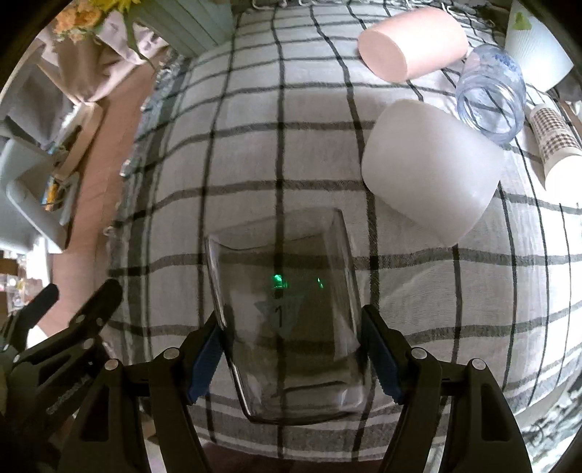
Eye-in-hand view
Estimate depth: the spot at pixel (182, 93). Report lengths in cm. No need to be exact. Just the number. 19
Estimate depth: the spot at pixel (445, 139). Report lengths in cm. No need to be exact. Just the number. 7
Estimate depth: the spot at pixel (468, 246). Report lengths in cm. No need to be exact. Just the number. 12
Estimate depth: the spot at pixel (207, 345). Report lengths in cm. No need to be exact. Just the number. 8
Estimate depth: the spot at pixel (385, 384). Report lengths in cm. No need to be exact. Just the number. 7
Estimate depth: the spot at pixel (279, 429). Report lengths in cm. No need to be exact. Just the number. 12
